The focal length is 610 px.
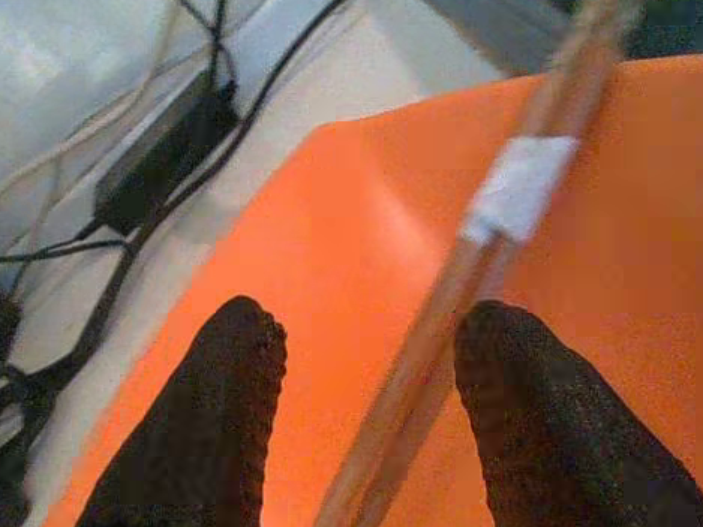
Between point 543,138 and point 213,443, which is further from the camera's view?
point 543,138

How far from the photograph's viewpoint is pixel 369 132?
0.189 meters

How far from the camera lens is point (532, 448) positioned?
2.87 inches

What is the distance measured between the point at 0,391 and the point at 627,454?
439mm

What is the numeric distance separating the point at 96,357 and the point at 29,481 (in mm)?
83

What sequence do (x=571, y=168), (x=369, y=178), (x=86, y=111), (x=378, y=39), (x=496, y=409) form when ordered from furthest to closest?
(x=86, y=111) → (x=378, y=39) → (x=369, y=178) → (x=571, y=168) → (x=496, y=409)

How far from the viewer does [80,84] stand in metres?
0.457

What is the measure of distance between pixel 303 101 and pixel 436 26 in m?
0.098

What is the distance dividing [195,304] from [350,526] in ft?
0.316

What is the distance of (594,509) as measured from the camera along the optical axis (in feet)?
0.200

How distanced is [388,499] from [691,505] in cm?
7.8

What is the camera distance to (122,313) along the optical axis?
391 millimetres

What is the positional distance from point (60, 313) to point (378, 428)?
397 millimetres

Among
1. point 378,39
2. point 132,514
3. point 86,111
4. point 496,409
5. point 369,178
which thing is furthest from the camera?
point 86,111

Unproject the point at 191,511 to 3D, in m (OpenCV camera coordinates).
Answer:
(-0.016, 0.025, 0.058)

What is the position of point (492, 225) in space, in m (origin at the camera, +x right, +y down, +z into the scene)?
(0.030, -0.008, 0.133)

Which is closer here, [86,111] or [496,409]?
[496,409]

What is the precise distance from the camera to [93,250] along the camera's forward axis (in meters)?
0.482

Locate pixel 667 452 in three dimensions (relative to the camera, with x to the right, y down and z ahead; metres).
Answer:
(0.035, 0.021, 0.068)

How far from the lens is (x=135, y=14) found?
0.435m

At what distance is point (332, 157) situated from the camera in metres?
0.197

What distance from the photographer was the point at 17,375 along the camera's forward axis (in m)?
0.363

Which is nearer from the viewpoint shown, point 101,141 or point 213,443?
point 213,443
